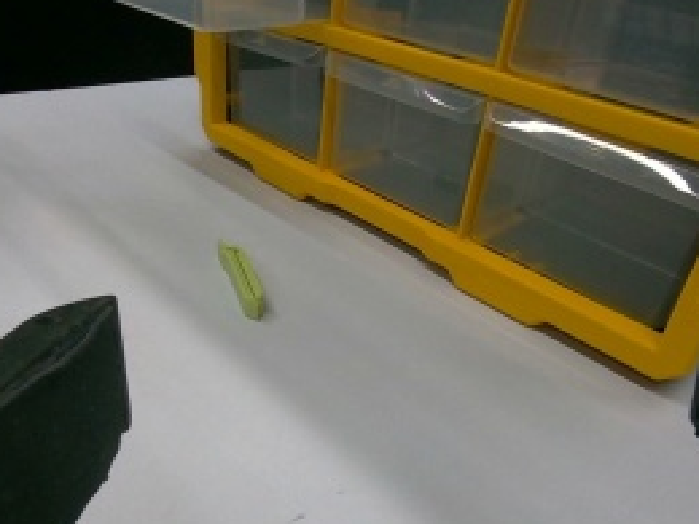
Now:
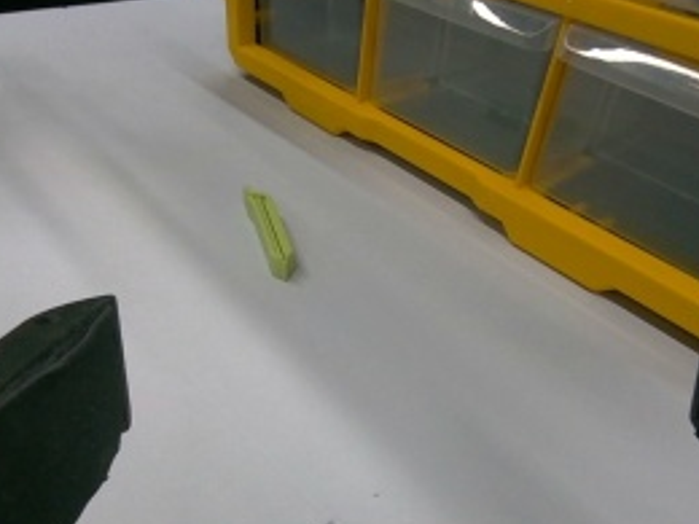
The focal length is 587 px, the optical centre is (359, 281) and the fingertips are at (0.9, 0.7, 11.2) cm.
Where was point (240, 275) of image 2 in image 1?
[216, 317]
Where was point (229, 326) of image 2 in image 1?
[207, 358]
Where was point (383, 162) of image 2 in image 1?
[342, 222]
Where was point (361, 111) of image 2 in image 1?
[322, 178]
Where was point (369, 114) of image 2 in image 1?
[330, 180]
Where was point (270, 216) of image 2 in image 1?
[243, 266]
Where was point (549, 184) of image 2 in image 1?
[487, 235]
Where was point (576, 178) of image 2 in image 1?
[511, 231]
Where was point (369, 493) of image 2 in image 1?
[335, 491]
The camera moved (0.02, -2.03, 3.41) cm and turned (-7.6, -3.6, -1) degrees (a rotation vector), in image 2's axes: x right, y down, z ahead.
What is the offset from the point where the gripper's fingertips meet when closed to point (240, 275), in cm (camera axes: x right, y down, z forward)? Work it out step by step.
In image 1: (216, 317)
Lens distortion: small
Corrected for the turn = (216, 317) rotated by (7.6, 3.6, 1) degrees = (255, 237)
Parallax in y = 237 - 275 = -38 px
Pixels from centre = 237 - 281 = -44 px
Depth = (focal length × move down - pixels from centre × move ahead) / parallax = (587 × (-2.03) - (-44) × 3.41) / (-38) = (-1191.61 - (-150.04)) / (-38) = -1041.57 / (-38) = 27.4 cm
Right of the camera = (x - centre x) × depth / focal length = (240 - 359) × 27.4 / 587 = -5.6 cm
Down from the camera = (y - centre y) × depth / focal length = (275 - 281) × 27.4 / 587 = -0.3 cm
From the fingertips = (right, down, depth) - fingertips = (-5.6, -0.3, 27.4) - (0.9, 0.7, 11.2) = (-6.5, -1.0, 16.2) cm
Is that point where the fingertips would close? no
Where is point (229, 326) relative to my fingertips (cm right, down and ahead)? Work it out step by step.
In image 1: (207, 358)
Lens distortion: small
Corrected for the turn = (207, 358) rotated by (7.6, 3.6, 1) degrees = (246, 277)
Parallax in y = 277 - 326 = -49 px
Pixels from centre = 277 - 281 = -4 px
Depth = (focal length × move down - pixels from centre × move ahead) / parallax = (587 × (-2.03) - (-4) × 3.41) / (-49) = (-1191.61 - (-13.64)) / (-49) = -1177.97 / (-49) = 24.0 cm
Right of the camera = (x - centre x) × depth / focal length = (229 - 359) × 24.0 / 587 = -5.3 cm
Down from the camera = (y - centre y) × depth / focal length = (326 - 281) × 24.0 / 587 = 1.8 cm
From the fingertips = (right, down, depth) - fingertips = (-5.3, 1.8, 24.0) - (0.9, 0.7, 11.2) = (-6.2, 1.1, 12.8) cm
Is that point where the fingertips would close? no
